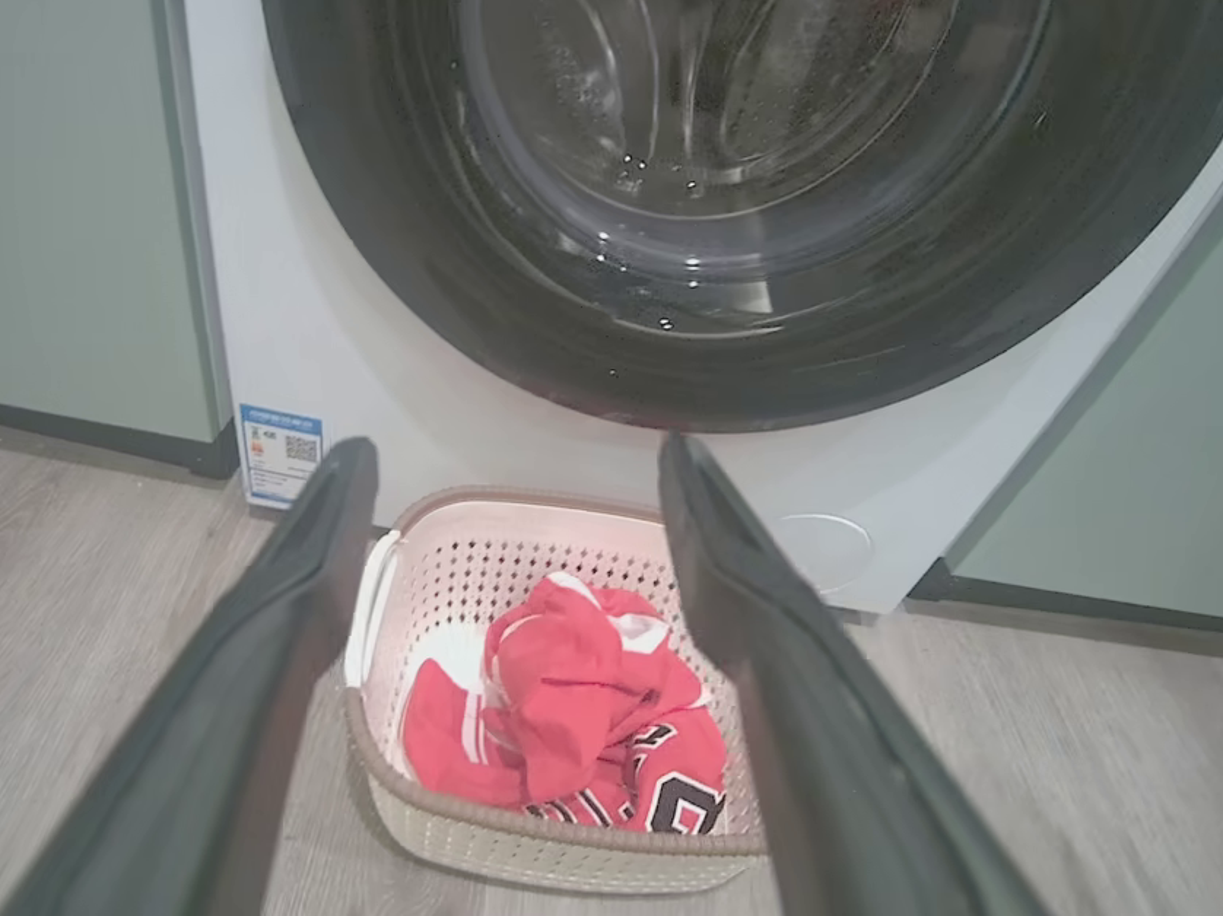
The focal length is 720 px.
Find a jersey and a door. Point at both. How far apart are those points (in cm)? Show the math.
Jersey: pixel (569, 712), depth ~ 43.3 cm
Door: pixel (759, 101), depth ~ 42.6 cm
Offset across the image ~ 38.7 cm
Depth offset = 43.3 - 42.6 = 0.7 cm
Distance = sqrt(offset across the image**2 + depth offset**2) = sqrt(38.7**2 + 0.7**2) = 38.7 cm
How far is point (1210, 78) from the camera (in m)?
0.335
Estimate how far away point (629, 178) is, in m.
0.466
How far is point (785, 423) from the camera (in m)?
0.479
